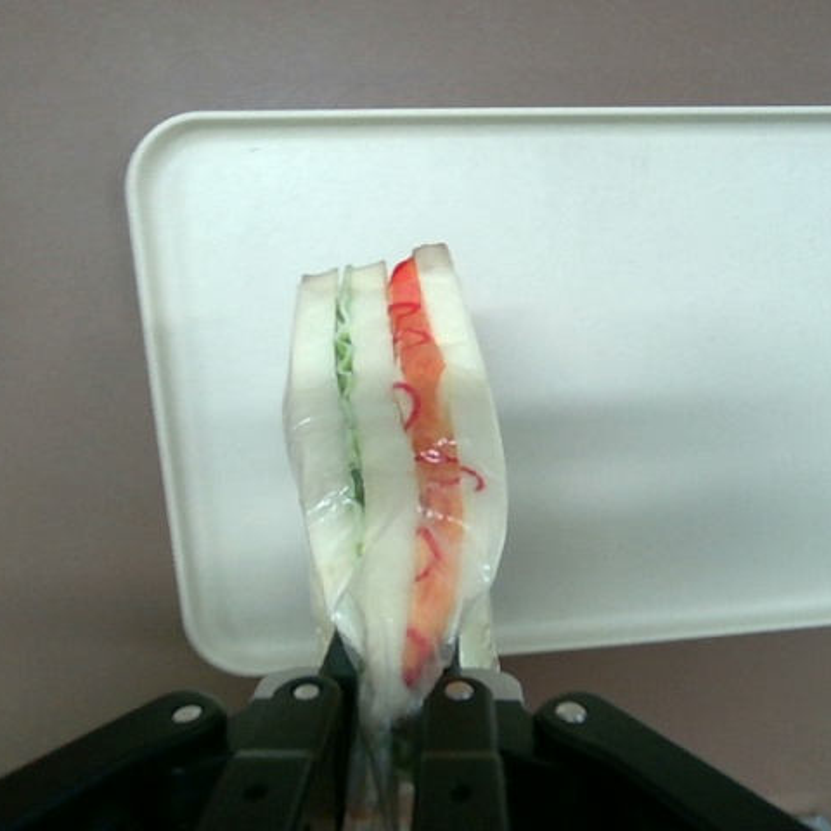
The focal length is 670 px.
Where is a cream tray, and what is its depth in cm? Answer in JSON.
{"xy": [689, 347], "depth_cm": 33.3}
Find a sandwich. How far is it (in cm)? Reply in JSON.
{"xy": [397, 468], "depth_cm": 15.3}
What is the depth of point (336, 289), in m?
0.191
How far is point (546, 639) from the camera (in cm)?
35.8
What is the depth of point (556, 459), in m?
0.339
